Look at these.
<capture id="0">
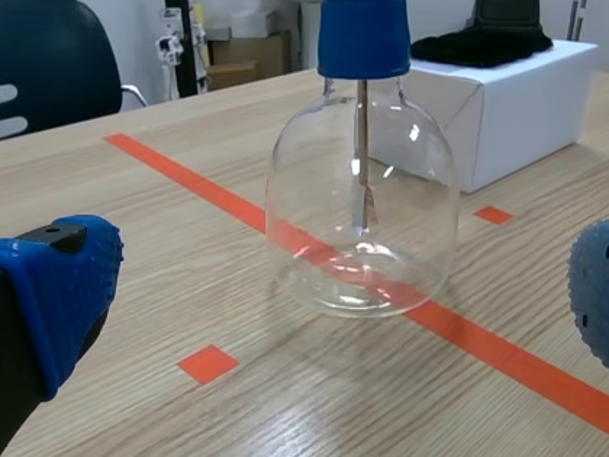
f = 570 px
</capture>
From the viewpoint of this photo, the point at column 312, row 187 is 25 cm away.
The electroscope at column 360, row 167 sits 24 cm from the camera.
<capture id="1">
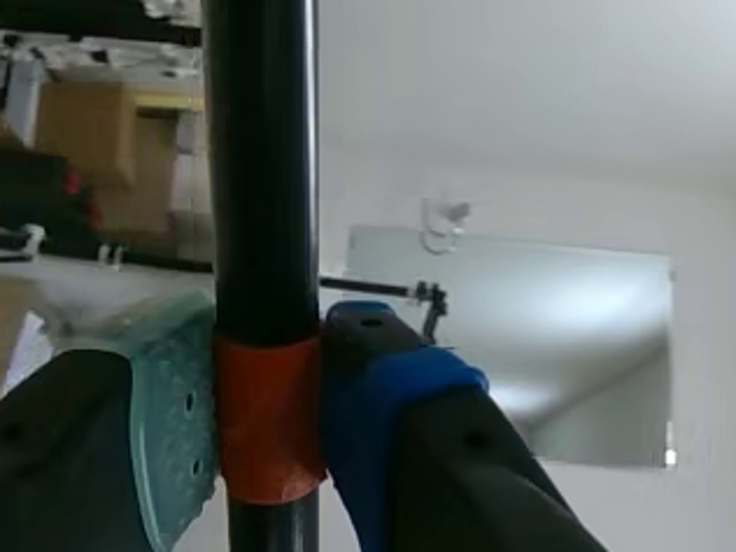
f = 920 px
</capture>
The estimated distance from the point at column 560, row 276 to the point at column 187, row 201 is 103 cm.
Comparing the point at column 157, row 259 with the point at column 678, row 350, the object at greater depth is the point at column 678, row 350.
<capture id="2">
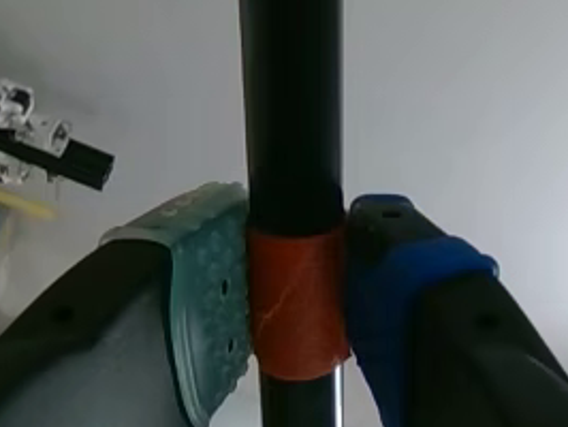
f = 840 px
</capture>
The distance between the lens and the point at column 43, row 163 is 176 cm.
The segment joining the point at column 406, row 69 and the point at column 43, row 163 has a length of 77 cm.
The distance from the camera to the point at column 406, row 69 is 147 cm.
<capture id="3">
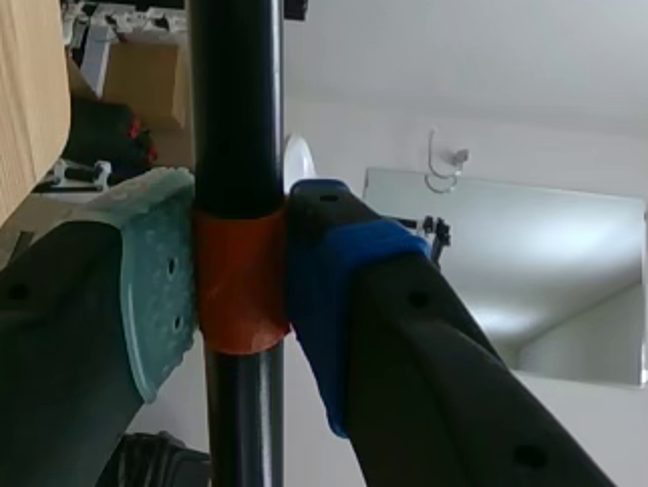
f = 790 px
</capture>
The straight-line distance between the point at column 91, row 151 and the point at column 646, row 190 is 171 cm.
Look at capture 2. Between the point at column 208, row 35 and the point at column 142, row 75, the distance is 22 cm.
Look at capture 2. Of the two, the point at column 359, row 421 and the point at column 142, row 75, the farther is the point at column 359, row 421.
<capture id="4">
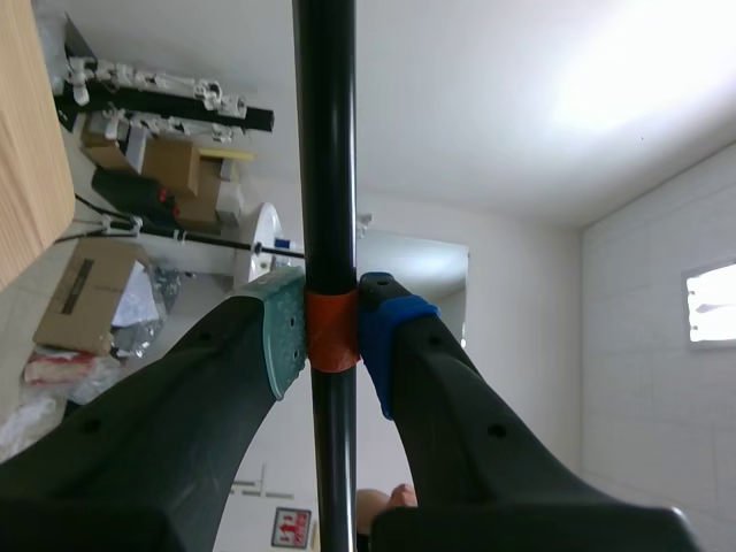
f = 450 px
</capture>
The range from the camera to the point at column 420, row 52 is 146 cm.
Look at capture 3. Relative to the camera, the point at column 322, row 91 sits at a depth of 261 cm.
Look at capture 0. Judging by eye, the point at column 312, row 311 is 29 cm from the camera.
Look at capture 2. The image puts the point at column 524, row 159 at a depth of 156 cm.
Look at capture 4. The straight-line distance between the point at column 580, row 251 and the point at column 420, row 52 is 165 cm.
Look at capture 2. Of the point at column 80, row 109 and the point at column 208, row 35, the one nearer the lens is the point at column 208, row 35.
